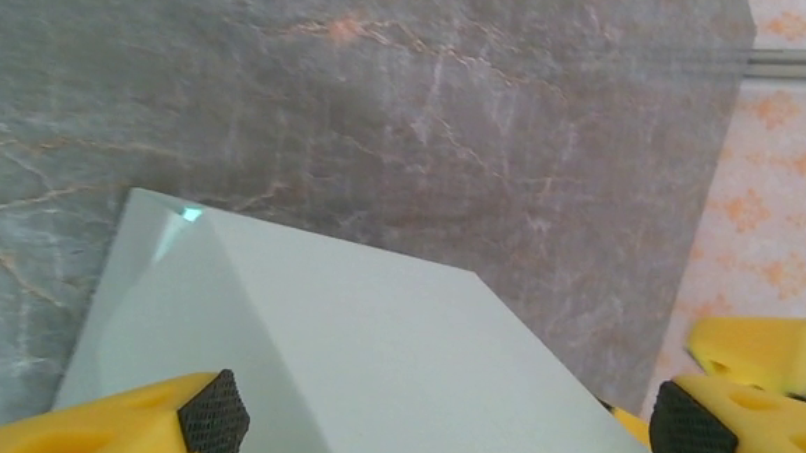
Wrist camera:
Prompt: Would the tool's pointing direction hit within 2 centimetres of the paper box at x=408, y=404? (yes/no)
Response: no

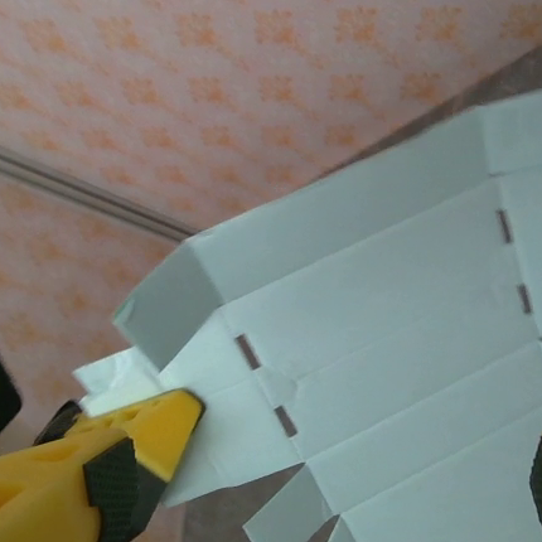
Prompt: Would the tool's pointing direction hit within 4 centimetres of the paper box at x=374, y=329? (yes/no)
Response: no

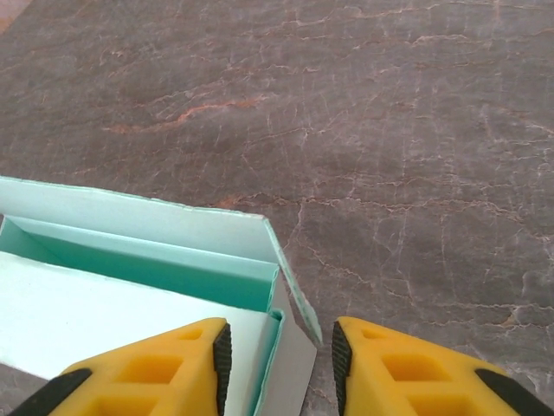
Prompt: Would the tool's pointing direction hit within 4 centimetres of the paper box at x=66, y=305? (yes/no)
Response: no

